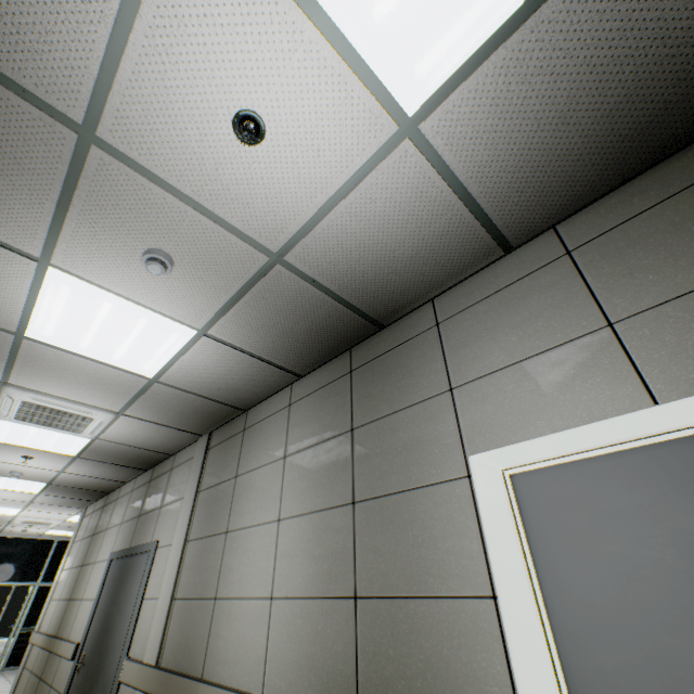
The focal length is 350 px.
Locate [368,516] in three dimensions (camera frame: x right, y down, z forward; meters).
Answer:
(0.13, 1.02, 2.08)

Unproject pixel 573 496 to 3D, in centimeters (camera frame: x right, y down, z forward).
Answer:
(90, 59, 137)

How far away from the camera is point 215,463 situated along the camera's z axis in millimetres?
3902

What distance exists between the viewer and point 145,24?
4.06ft

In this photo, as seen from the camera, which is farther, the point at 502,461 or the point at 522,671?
the point at 502,461

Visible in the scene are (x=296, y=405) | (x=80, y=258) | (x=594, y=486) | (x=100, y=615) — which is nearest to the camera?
(x=594, y=486)

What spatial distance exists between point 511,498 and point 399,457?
681mm

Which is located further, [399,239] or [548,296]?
[399,239]

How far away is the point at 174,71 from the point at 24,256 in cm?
155

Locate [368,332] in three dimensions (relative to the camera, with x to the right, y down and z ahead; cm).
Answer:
(16, -11, 270)

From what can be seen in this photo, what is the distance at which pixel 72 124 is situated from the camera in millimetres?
1509

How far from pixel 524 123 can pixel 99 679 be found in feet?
20.4

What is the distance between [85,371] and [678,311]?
13.4 feet

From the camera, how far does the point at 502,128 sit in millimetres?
1524

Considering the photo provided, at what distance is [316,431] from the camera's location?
279 centimetres

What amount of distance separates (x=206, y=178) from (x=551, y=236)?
186 centimetres

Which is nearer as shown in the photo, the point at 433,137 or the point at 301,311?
the point at 433,137

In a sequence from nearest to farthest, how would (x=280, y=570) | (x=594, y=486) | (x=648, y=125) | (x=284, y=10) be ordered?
1. (x=284, y=10)
2. (x=594, y=486)
3. (x=648, y=125)
4. (x=280, y=570)

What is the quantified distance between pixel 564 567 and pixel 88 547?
26.4 ft

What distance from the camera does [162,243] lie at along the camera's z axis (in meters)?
2.00

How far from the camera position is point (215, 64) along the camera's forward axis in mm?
1333

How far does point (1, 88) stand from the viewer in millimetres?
1390

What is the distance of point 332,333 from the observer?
2.70 metres
